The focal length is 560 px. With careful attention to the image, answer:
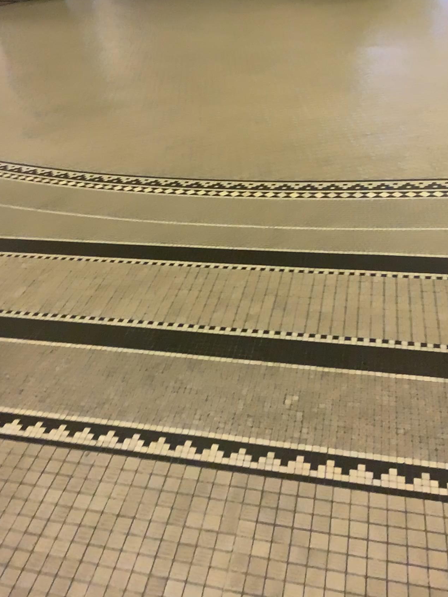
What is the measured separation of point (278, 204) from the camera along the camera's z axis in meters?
2.82

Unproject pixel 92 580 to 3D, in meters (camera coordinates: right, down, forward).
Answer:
(-0.31, 0.66, 1.33)

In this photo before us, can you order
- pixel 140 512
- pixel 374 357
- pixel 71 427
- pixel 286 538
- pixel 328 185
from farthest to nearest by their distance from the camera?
pixel 328 185
pixel 374 357
pixel 71 427
pixel 140 512
pixel 286 538

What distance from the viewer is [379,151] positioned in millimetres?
3243

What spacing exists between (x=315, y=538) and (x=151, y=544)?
1.31 feet

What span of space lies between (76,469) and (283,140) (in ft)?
8.40

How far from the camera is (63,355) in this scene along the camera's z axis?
79.1 inches

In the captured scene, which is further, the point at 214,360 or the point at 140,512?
the point at 214,360

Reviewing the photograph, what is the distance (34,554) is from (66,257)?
1.46 metres

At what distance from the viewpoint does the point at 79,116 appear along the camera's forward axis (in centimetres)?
432

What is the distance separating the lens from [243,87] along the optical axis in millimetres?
4563

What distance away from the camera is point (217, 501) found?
58.0 inches

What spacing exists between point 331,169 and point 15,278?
1756 millimetres

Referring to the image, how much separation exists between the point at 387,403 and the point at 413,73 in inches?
142

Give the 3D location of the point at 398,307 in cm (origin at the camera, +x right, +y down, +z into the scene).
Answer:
(63, 3, 205)

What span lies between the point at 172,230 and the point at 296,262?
0.67m

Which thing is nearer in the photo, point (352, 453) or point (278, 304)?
point (352, 453)

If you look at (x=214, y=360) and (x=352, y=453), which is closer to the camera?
(x=352, y=453)

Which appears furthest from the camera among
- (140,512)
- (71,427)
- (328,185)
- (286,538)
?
(328,185)

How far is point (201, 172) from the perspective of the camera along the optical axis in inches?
127

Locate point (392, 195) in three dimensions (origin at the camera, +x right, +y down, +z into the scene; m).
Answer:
(0.83, -0.51, 2.78)

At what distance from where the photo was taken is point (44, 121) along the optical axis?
14.1 ft

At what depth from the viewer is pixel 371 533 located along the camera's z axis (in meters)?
1.36
